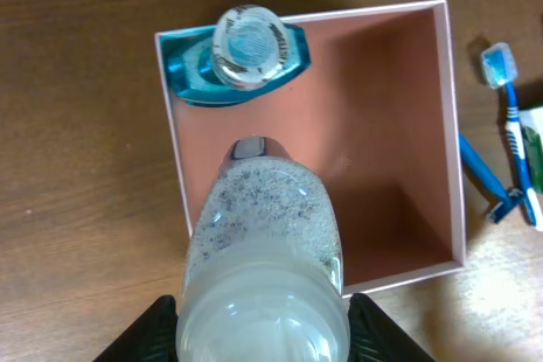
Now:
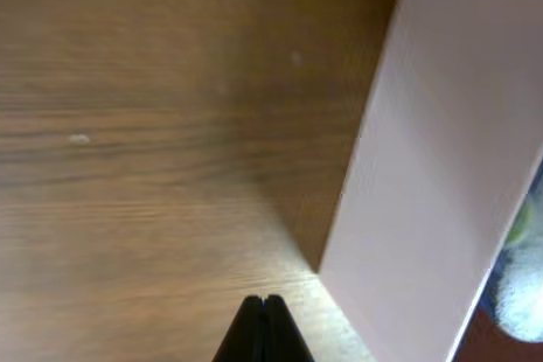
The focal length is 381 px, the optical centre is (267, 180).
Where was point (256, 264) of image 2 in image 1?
[145, 267]
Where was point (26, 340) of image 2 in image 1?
[22, 330]
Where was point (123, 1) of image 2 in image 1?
[35, 143]
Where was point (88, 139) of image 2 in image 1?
[31, 211]
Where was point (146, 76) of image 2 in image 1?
[53, 174]
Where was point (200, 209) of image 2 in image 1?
[100, 238]
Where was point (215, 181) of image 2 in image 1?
[104, 221]
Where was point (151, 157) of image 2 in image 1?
[66, 214]
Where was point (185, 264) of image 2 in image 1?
[101, 273]
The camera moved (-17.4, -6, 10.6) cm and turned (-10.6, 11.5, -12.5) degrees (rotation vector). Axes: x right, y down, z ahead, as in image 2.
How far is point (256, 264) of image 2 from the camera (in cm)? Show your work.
Match in image 1: (145, 267)
Lens distortion: small
Without the rotation = (145, 267) rotated by (10.6, -11.5, 12.5) degrees = (47, 161)
Parallax in x = 47 - 256 = -209 px
Pixels from centre = 47 - 267 = -220 px
Depth = (focal length × move right - pixels from centre × move ahead) / parallax = (381 × (-17.4) - (-220) × 10.6) / (-209) = (-6629.4 - (-2332)) / (-209) = -4297.4 / (-209) = 20.6 cm
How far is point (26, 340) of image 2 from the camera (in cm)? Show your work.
Match in image 1: (22, 330)
Lens distortion: small
Without the rotation = (22, 330) rotated by (10.6, -11.5, 12.5) degrees = (-112, 201)
Parallax in y = 201 - 340 = -139 px
Pixels from centre = 201 - 180 = 21 px
Depth = (focal length × move down - pixels from centre × move ahead) / parallax = (381 × (-6) - 21 × 10.6) / (-139) = (-2286 - 222.6) / (-139) = -2508.6 / (-139) = 18.0 cm
